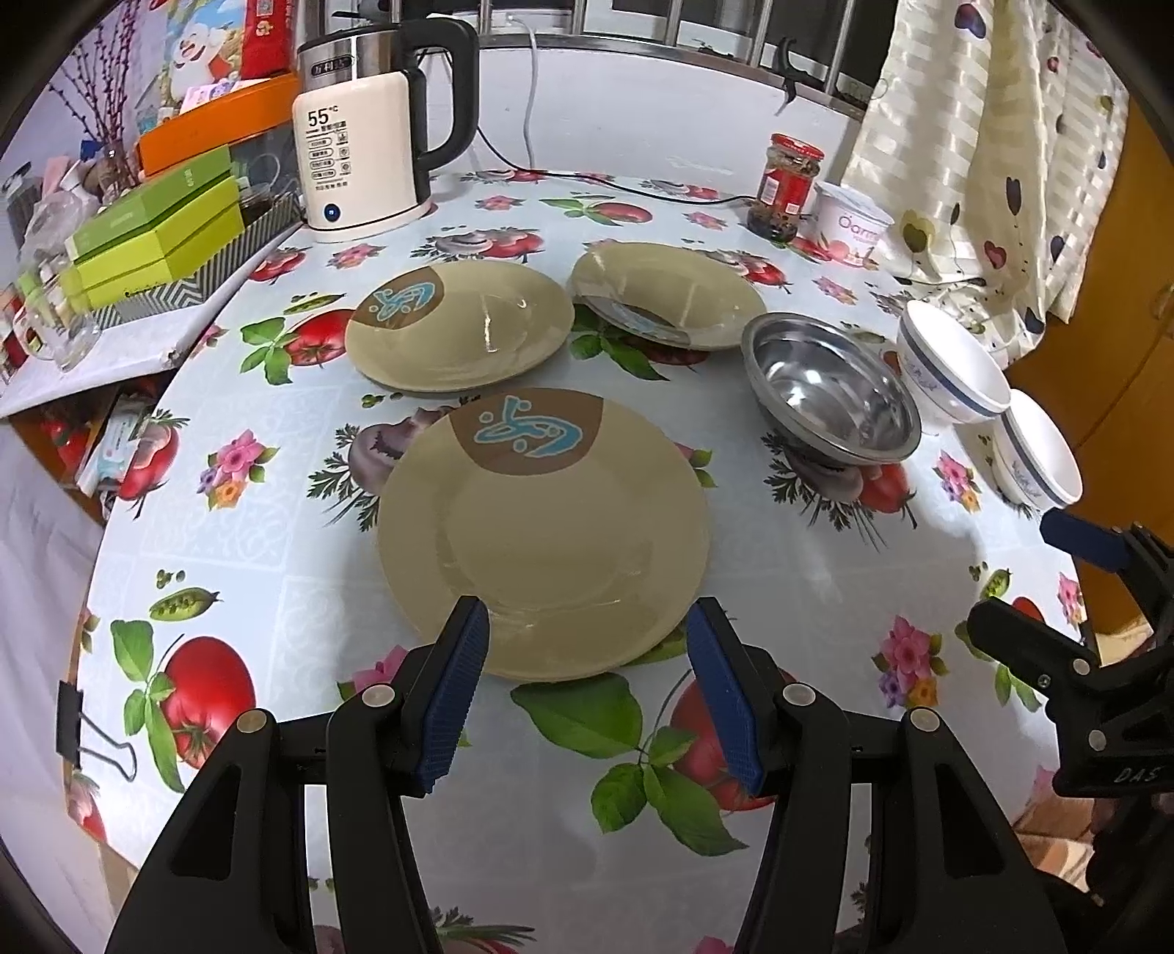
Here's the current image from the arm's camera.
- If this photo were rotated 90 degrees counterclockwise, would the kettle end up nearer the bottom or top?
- Bottom
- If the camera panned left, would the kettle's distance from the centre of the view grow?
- No
